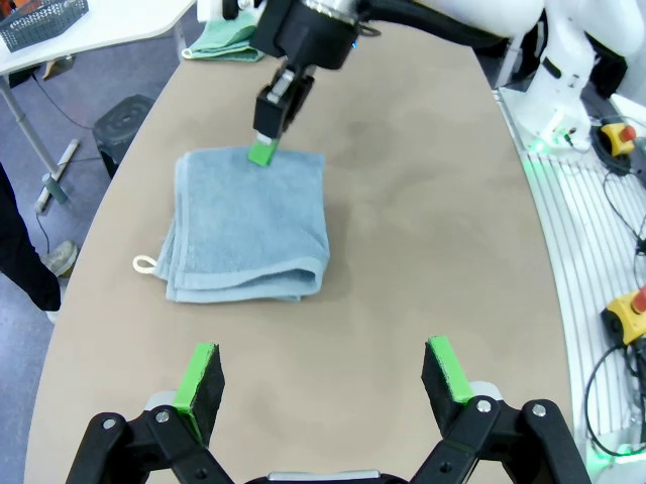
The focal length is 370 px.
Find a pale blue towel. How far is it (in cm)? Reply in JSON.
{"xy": [247, 224], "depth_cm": 37.1}
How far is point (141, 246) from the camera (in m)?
0.403
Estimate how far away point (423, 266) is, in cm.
39.6
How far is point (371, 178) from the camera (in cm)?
46.0
